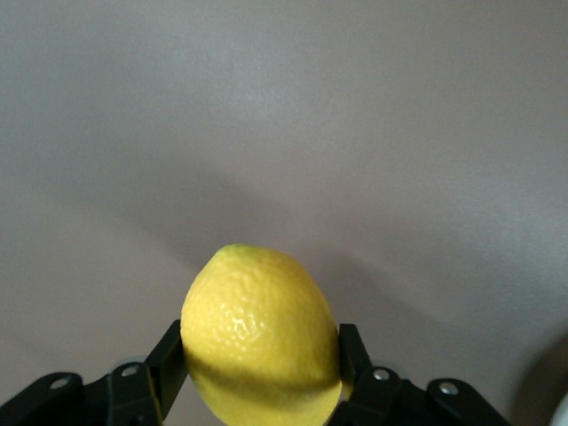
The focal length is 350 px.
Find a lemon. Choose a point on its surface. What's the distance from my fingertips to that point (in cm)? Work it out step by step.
Where the fingertips would meet: pixel (265, 346), depth ≈ 16.4 cm
Lemon: pixel (259, 330), depth ≈ 12.4 cm
Ahead = object depth - fingertip depth = 12.4 - 16.4 = -4.0 cm
Right of the fingertips ≈ 0.1 cm
Down from the fingertips ≈ -2.1 cm
Straight-line distance = √(ahead² + right² + down²) = √((-4.0)² + 0.1² + (-2.1)²) = 4.5 cm
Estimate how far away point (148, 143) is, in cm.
26.6
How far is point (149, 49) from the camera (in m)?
0.253
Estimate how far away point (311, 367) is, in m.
0.128
